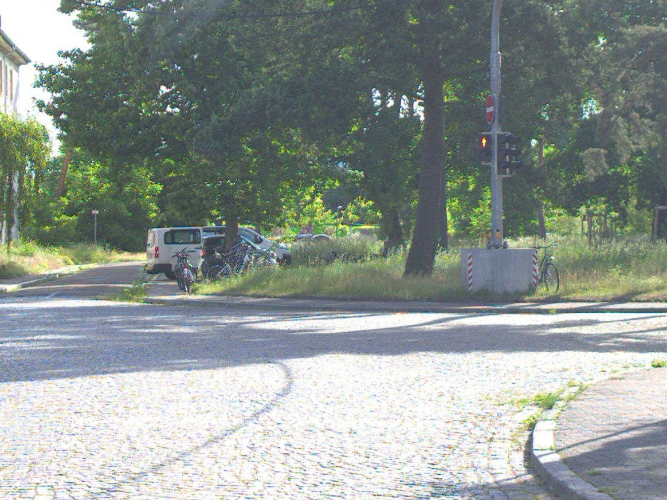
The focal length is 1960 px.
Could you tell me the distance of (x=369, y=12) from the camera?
143 ft

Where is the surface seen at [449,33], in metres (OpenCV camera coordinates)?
(2.87, -5.33, 48.88)

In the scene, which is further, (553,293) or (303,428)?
(553,293)

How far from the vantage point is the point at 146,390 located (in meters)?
19.0

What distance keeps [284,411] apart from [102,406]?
1.71 m

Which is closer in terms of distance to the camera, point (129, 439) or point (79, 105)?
point (129, 439)

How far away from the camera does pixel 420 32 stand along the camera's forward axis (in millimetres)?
48983

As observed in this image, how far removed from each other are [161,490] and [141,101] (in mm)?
51963

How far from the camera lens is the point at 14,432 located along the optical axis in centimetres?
1526

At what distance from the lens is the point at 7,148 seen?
70.6 meters

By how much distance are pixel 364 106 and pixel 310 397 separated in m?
26.8

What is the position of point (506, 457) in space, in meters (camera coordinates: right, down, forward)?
(1.24, 1.47, 14.07)

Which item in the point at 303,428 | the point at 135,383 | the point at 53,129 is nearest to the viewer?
the point at 303,428

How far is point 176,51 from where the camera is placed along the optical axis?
58.0m

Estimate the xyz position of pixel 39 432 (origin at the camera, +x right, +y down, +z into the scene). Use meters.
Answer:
(-2.27, 1.40, 15.04)

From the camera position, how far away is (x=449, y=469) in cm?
1313

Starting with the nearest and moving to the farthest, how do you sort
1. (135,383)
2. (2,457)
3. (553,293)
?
(2,457), (135,383), (553,293)

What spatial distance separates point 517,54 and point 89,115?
22.2 meters

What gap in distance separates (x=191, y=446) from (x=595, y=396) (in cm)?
498

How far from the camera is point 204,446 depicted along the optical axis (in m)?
14.0

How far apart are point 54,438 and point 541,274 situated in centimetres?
2683

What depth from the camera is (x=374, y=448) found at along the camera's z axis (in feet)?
46.6

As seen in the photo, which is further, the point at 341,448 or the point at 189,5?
the point at 189,5
